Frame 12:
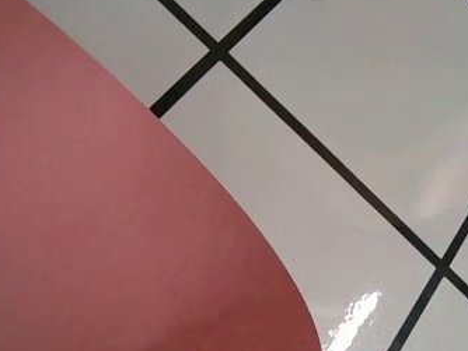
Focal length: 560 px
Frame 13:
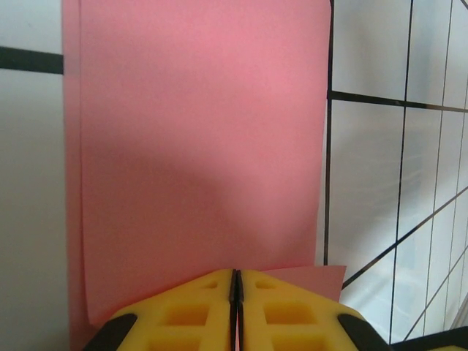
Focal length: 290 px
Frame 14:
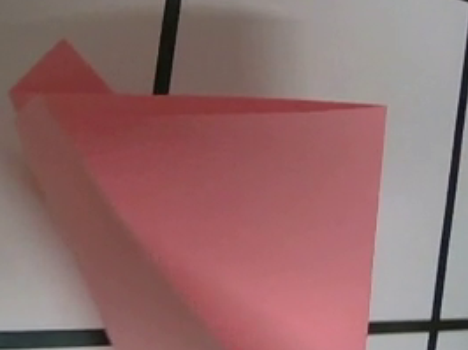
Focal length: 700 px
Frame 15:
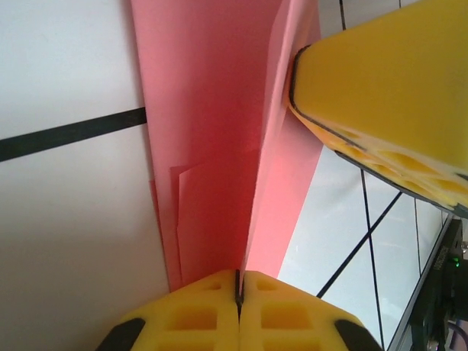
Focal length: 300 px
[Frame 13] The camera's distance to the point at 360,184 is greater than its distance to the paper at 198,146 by 7.5 centimeters.
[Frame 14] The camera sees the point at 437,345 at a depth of 21.3 centimeters.
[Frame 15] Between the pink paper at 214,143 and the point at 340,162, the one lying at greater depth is the point at 340,162.
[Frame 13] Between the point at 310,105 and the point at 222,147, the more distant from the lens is the point at 310,105.
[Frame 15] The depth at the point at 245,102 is 9.9 centimeters.
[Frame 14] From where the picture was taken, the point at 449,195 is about 21.0 centimeters away.
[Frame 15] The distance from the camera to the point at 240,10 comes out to 9.7 centimeters.
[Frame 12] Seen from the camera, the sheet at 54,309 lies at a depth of 13.9 centimeters.
